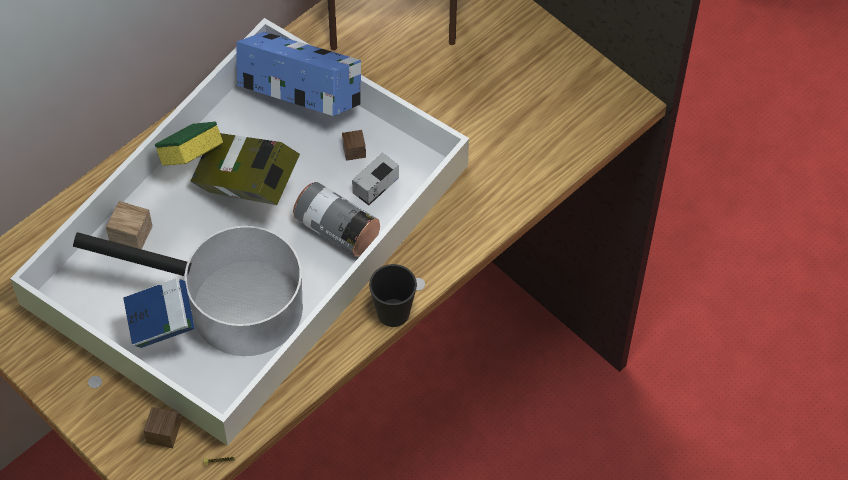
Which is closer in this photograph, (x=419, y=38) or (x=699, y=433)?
(x=419, y=38)

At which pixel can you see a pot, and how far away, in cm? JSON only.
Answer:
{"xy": [231, 285], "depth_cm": 288.3}

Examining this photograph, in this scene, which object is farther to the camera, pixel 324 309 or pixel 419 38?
pixel 419 38

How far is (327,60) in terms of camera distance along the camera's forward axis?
9.686ft

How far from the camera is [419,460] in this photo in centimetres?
372.1

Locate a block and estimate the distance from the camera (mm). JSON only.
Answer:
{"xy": [129, 225], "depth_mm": 2885}

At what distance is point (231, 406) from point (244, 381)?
4.19 inches

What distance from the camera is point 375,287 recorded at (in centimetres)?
282.6

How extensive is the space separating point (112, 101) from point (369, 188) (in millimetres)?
514

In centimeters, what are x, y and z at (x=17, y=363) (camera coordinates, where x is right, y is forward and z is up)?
(-59.7, 281.8, -18.1)

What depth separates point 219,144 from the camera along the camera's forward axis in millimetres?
2929

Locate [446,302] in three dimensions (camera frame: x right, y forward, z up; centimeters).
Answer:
(4.6, 391.0, -12.7)

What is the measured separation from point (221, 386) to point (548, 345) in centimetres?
119.4

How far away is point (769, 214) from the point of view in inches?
158.63

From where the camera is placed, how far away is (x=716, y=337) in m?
3.87

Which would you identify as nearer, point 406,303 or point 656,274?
point 406,303

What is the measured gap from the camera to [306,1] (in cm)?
342.1

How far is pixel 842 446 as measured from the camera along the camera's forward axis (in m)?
3.74

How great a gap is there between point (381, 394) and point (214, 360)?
101.1 centimetres
